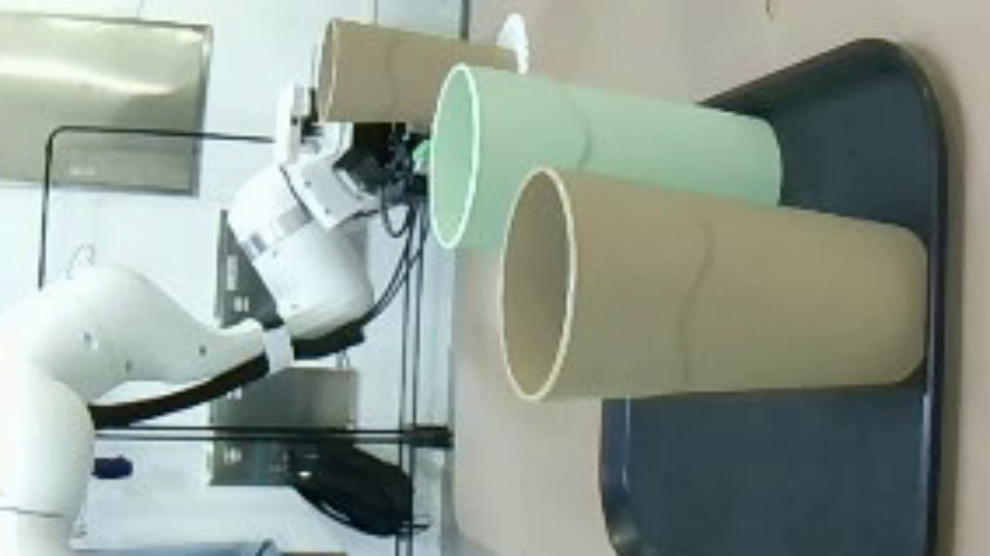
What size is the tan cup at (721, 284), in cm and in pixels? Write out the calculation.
Real span ≈ 16.8 cm
Endpoints: (501, 284), (928, 284)
Span in pixels = 928 − 501 = 427 px
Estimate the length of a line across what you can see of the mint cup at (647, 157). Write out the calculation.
Real span ≈ 16.8 cm
Endpoints: (432, 157), (778, 157)
Span in pixels = 778 − 432 = 346 px
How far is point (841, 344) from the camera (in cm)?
47.8
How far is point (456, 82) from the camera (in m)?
0.58
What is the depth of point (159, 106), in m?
4.08
